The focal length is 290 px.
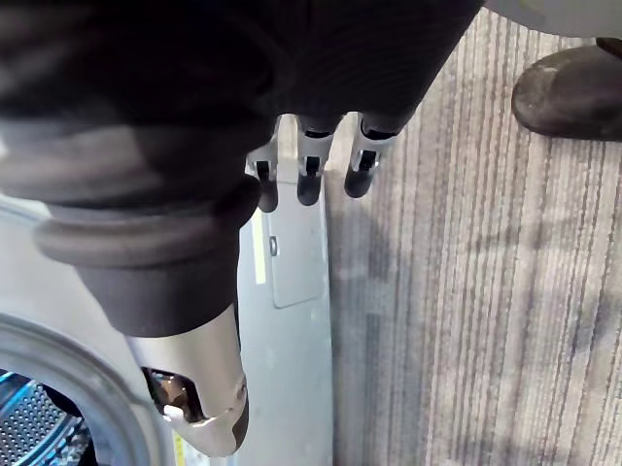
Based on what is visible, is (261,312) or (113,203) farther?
(261,312)

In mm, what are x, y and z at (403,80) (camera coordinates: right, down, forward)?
(24, -38, 69)

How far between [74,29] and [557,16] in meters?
0.166

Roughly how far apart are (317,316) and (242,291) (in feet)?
0.487

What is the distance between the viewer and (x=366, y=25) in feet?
0.181

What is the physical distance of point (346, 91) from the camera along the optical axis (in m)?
0.069

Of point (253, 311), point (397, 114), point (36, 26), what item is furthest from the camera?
point (253, 311)

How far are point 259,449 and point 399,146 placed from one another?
40.0 centimetres

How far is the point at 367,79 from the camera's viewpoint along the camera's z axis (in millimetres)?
67

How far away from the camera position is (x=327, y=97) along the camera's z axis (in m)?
0.069

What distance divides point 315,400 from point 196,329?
418 millimetres

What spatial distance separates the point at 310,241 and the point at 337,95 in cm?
34.4

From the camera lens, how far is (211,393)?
0.074 metres

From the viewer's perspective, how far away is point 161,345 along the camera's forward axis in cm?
6.5

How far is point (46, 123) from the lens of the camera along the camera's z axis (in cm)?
4.1

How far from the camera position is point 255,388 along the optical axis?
332mm

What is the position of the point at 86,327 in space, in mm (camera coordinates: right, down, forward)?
(-166, 65, 225)

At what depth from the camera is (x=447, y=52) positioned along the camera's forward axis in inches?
2.63

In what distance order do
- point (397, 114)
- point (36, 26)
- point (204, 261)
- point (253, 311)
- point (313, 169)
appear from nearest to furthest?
1. point (36, 26)
2. point (204, 261)
3. point (397, 114)
4. point (313, 169)
5. point (253, 311)

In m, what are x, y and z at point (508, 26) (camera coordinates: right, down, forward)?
(0.205, -0.217, 0.291)

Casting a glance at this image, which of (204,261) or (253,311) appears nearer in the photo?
(204,261)

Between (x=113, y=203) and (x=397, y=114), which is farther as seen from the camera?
(x=397, y=114)

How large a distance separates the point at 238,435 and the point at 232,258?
0.181ft
